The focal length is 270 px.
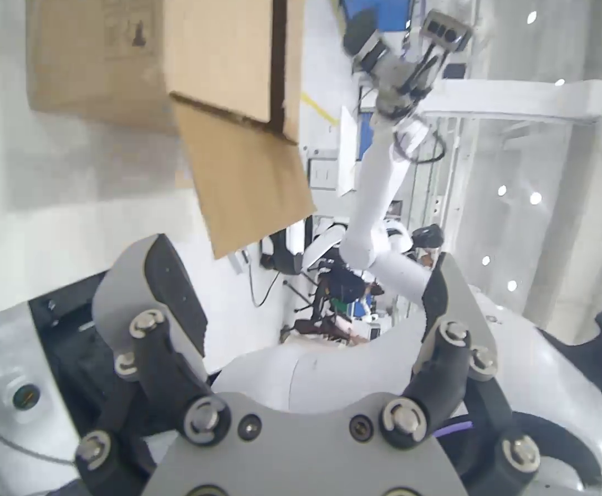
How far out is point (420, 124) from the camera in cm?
45.1

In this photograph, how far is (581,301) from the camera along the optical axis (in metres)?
4.233

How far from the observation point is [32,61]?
20.6 centimetres

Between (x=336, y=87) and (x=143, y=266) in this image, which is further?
(x=336, y=87)

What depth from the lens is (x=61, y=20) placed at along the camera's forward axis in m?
0.188

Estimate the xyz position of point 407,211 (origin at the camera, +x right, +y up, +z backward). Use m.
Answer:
(2.602, 0.885, -6.385)

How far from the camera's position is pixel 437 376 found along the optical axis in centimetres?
6.9

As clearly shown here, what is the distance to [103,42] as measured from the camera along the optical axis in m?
0.180

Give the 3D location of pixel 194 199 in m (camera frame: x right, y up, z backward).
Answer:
(-0.193, 0.088, -0.478)

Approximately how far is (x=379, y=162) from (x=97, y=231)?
446 mm

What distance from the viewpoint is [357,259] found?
62.0 cm

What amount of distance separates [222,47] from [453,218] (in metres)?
6.944

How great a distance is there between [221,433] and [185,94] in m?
0.219

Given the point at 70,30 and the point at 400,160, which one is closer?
the point at 70,30

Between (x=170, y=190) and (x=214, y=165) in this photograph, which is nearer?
(x=214, y=165)

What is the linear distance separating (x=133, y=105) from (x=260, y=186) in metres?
0.134

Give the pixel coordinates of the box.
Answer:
[212, 21]

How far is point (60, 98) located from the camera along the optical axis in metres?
0.206
